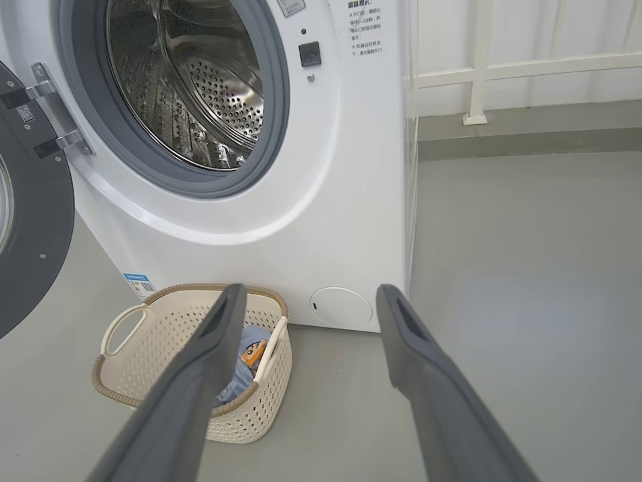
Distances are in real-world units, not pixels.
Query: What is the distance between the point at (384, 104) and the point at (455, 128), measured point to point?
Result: Around 82.9 cm.
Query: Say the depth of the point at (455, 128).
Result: 105.9 cm, roughly.
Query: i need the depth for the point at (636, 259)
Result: 63.2 cm.
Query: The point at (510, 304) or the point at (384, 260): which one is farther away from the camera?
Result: Probably the point at (510, 304).
